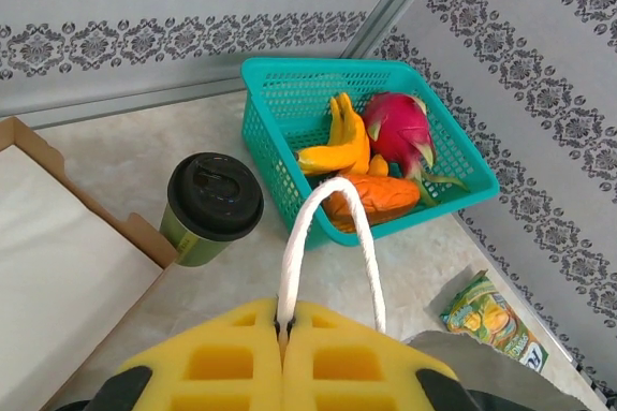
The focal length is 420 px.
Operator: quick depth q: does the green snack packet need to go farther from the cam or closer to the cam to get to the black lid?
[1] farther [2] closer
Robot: [2] closer
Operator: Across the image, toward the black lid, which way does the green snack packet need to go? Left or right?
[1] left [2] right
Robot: [1] left
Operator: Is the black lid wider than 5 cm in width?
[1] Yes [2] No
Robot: [1] Yes
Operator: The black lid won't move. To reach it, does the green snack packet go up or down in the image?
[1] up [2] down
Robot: [1] up
